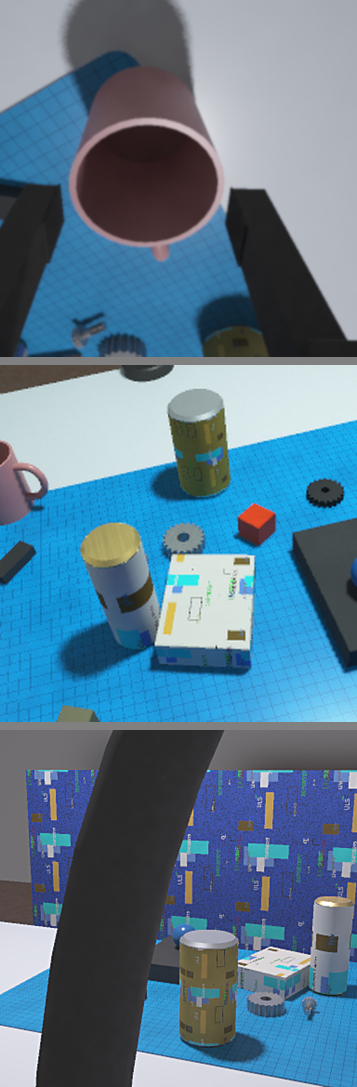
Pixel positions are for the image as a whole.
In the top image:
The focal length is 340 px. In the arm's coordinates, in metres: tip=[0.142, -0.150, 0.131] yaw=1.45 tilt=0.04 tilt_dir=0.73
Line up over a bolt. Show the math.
Bolt: at (84, 332)
Going straight down, the gripper lands at: (141, 92)
Error right in the picture ~ -0.052 m
Error up in the picture ~ -0.237 m
Picture right, in the arm's axes = (cos(yaw), sin(yaw)) = (cos(1.45), sin(1.45)) = (0.121, 0.993)
Picture up, in the arm's axes = (-sin(yaw), cos(yaw)) = (-0.993, 0.121)
Move = error right * picture right + error up * picture up = -0.052 * (0.121, 0.993) + (-0.237) * (-0.993, 0.121) = (0.229, -0.080) m
Target = tip + move = (0.142, -0.150) + (0.229, -0.080) = (0.371, -0.230) m
Length of the move = sqrt(0.229**2 + (-0.080)**2) = 0.243 m
Lined up to begin with (within 0.02 m)? 0.243 >= 0.02, so no
